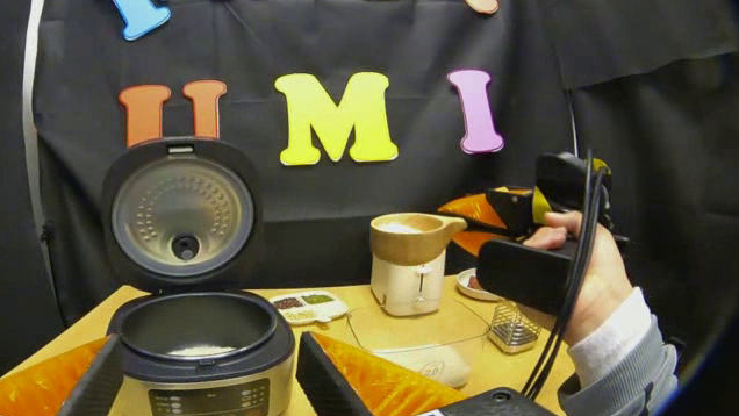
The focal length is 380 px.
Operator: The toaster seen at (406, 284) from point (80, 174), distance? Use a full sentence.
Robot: The direct distance between the toaster seen at (406, 284) and point (80, 174) works out to 0.890 metres.
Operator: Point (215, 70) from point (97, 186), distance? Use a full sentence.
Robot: The direct distance between point (215, 70) and point (97, 186) works out to 0.504 metres.
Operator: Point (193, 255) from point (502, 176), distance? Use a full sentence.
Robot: The direct distance between point (193, 255) and point (502, 176) works out to 0.921 metres.
